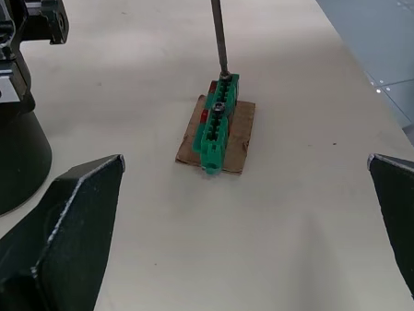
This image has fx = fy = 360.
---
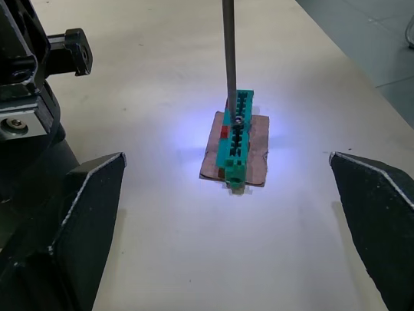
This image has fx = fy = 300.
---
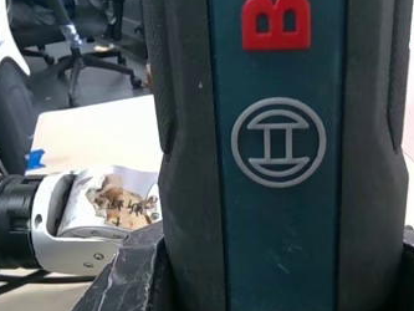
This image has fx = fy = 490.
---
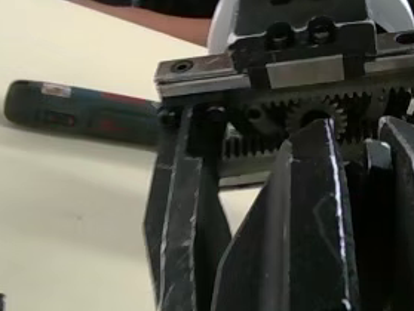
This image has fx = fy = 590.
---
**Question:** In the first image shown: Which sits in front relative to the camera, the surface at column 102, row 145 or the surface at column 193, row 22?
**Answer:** Pretty sure it's the surface at column 102, row 145.

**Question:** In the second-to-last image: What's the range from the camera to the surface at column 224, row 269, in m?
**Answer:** The depth is 0.067 meters.

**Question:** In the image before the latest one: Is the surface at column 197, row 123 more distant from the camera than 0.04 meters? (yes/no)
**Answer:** yes

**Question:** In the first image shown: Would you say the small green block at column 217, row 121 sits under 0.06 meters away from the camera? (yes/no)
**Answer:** no

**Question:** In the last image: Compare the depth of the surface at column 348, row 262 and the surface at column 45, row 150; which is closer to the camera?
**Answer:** That would be the surface at column 348, row 262.

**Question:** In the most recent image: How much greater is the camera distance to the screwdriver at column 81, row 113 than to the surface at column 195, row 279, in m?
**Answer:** Looks like 0.349 meters.

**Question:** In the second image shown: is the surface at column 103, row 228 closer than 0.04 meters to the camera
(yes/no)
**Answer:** no

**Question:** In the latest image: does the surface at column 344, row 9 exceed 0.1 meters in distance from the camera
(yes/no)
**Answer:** yes

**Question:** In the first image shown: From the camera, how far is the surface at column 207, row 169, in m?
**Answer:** About 0.138 meters from the camera.

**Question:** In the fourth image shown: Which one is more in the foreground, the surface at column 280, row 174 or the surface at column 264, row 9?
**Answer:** Should be the surface at column 280, row 174.

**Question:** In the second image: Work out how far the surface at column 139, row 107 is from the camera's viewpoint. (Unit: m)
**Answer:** The depth is 0.156 meters.

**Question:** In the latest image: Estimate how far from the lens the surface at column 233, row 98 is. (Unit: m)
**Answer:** About 0.143 meters from the camera.

